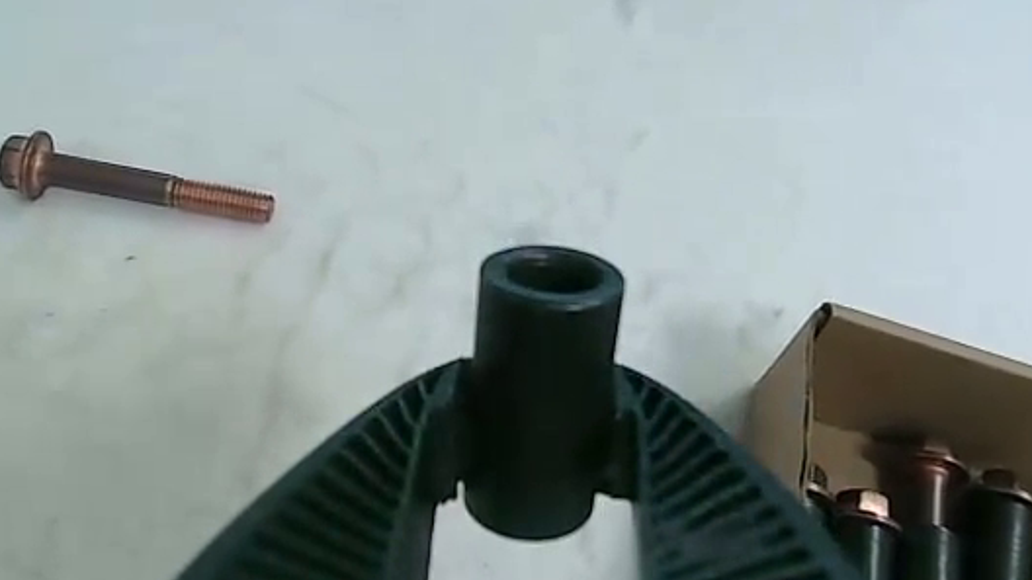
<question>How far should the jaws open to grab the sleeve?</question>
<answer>0.8 in</answer>
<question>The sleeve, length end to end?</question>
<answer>1.7 in</answer>
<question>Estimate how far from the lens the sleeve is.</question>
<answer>4.8 in</answer>
